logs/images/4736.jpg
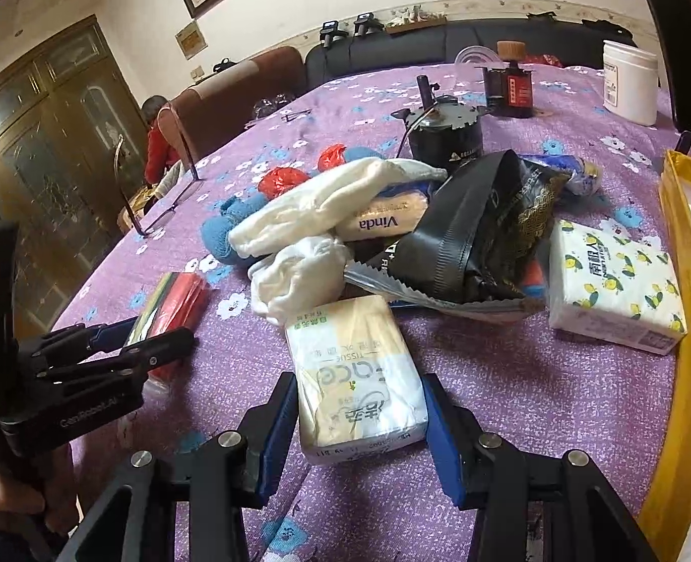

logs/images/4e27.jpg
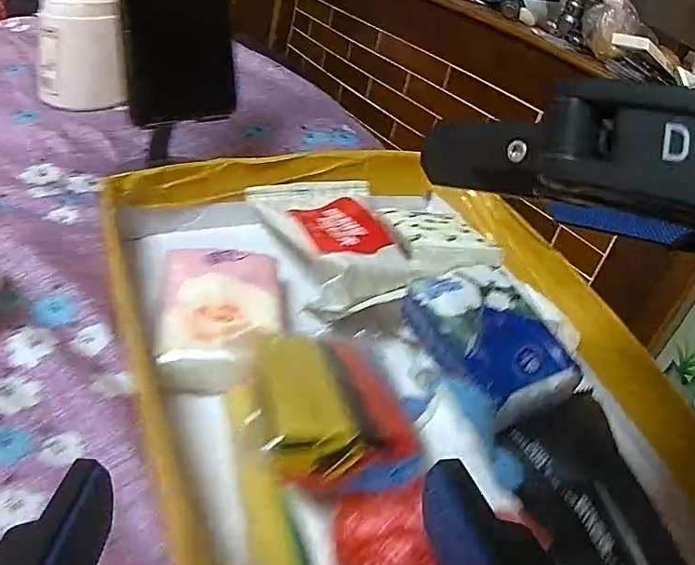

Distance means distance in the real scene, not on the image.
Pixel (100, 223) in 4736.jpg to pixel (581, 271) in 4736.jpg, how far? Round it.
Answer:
roughly 138 inches
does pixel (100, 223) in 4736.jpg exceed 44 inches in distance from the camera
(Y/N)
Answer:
Y
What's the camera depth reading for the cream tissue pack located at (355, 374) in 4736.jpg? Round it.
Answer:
Its depth is about 4 inches.
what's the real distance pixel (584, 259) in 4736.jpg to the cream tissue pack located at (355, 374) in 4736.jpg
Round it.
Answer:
Best guess: 4 inches.
